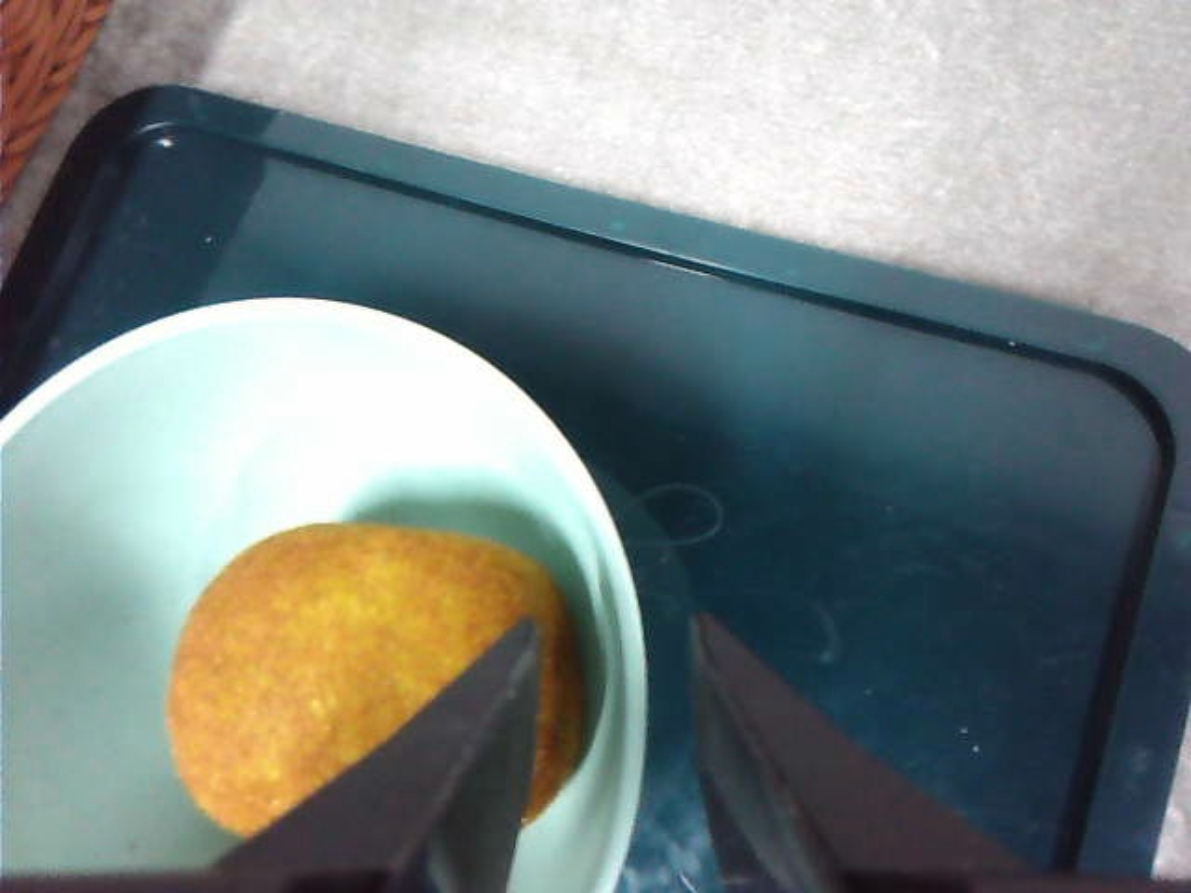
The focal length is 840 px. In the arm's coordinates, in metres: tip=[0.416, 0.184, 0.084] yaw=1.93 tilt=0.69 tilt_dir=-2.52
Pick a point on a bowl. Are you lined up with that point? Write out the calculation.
Bowl: pixel (224, 428)
Spot straight below the gripper: (617, 645)
Offset right in the image ≈ -0.073 m
Offset up in the image ≈ 0.038 m
Image right, in the arm's axes = (cos(yaw), sin(yaw)) = (cos(1.93), sin(1.93)) = (-0.352, 0.936)
Image up, in the arm's axes = (-sin(yaw), cos(yaw)) = (-0.936, -0.352)
Move = offset right · image right + offset up · image up = -0.073 · (-0.352, 0.936) + 0.038 · (-0.936, -0.352) = (-0.010, -0.082) m
Goal = tip + move = (0.416, 0.184) + (-0.010, -0.082) = (0.406, 0.102) m
Length of the move = √((-0.010)² + (-0.082)²) = 0.083 m
Lined up (within 0.02 m)? 0.083 ≥ 0.02, so no
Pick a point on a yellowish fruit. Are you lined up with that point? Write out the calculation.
Yellowish fruit: pixel (354, 670)
Spot straight below the gripper: (617, 645)
Offset right in the image ≈ -0.035 m
Offset up in the image ≈ -0.004 m
Image right, in the arm's axes = (cos(yaw), sin(yaw)) = (cos(1.93), sin(1.93)) = (-0.352, 0.936)
Image up, in the arm's axes = (-sin(yaw), cos(yaw)) = (-0.936, -0.352)
Move = offset right · image right + offset up · image up = -0.035 · (-0.352, 0.936) + (-0.004) · (-0.936, -0.352) = (0.016, -0.031) m
Goal = tip + move = (0.416, 0.184) + (0.016, -0.031) = (0.432, 0.153) m
Length of the move = √(0.016² + (-0.031)²) = 0.035 m
Lined up (within 0.02 m)? 0.035 ≥ 0.02, so no
